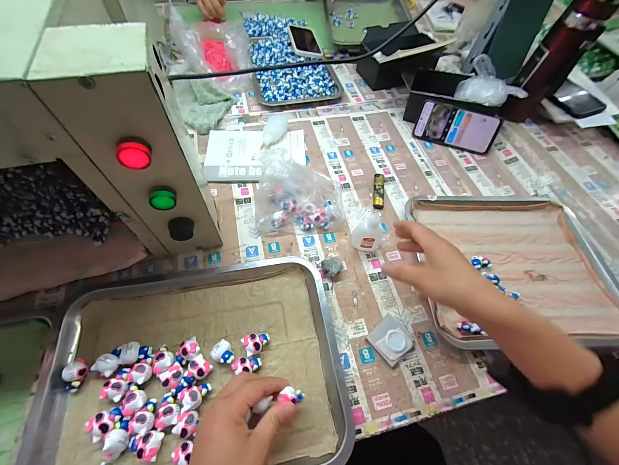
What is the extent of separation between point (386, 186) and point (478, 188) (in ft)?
0.59

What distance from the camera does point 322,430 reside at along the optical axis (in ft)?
1.06

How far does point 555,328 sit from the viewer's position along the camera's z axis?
246 mm

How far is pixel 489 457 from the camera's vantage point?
0.86 meters

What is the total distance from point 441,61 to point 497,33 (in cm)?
21.0

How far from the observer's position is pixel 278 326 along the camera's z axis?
1.250 ft

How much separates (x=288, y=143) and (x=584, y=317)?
57.6 centimetres

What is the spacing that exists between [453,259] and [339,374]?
19.4 cm

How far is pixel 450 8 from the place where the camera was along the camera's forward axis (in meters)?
0.83

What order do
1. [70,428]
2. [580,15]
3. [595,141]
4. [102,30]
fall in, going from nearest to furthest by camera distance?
[102,30], [70,428], [580,15], [595,141]

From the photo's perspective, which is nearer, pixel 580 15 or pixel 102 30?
pixel 102 30

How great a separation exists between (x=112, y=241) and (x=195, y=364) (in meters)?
0.23

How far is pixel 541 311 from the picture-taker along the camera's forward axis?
0.42m

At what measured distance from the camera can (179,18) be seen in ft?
2.33

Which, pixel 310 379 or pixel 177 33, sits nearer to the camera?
pixel 310 379

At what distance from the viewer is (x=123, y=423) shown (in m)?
0.31

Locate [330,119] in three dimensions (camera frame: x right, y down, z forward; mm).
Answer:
(48, -255, 620)

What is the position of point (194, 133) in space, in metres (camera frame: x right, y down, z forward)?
(-0.238, -0.205, 0.567)

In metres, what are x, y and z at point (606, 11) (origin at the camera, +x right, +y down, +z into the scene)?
(0.485, -0.360, 0.446)

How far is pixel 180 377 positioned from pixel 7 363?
222 millimetres

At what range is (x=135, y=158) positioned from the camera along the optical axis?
0.25 meters

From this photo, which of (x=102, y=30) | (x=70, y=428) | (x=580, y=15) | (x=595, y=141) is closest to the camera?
(x=102, y=30)
